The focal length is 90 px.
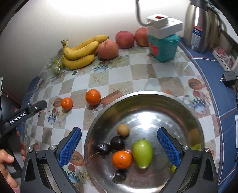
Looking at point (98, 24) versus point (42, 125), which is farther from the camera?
point (98, 24)

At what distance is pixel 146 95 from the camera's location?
0.177 metres

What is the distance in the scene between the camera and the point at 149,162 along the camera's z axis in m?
0.125

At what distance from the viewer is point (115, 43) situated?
262 mm

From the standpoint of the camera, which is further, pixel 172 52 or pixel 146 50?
pixel 146 50

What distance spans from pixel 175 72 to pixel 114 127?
22.2 centimetres

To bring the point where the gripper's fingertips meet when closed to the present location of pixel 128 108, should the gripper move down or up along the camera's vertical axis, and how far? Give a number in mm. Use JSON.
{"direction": "up", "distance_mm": 22}

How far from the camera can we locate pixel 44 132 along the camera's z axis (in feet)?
0.788

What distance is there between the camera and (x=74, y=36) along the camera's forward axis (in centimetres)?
31.8

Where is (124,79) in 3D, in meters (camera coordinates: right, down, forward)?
(0.016, -0.063, 0.243)

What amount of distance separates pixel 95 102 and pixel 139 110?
0.105 m

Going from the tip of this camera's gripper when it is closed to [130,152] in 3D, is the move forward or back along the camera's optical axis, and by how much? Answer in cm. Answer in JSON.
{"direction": "forward", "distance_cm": 3.4}

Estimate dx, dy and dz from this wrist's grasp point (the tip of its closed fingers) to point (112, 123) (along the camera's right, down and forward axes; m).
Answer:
(-0.015, 0.009, 0.063)

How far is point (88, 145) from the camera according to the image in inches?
6.33

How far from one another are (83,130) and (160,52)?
0.980ft

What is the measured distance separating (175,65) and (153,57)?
7.8cm

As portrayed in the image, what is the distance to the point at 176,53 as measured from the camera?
0.248 m

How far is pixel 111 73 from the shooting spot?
10.41 inches

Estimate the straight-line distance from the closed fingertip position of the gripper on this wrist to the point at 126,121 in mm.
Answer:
66

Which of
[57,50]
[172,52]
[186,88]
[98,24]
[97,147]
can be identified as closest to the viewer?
[97,147]

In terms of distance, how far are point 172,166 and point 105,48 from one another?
0.358m

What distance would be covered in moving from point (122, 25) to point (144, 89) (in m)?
0.313

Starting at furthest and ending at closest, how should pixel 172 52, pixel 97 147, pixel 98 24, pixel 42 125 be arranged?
pixel 98 24
pixel 42 125
pixel 172 52
pixel 97 147

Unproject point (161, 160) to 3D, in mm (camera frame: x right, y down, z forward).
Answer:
(85, 117, 140)

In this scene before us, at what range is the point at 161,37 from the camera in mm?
165

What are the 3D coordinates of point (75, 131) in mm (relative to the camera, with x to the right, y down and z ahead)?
(-50, 35, 95)

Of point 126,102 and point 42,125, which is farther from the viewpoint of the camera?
point 42,125
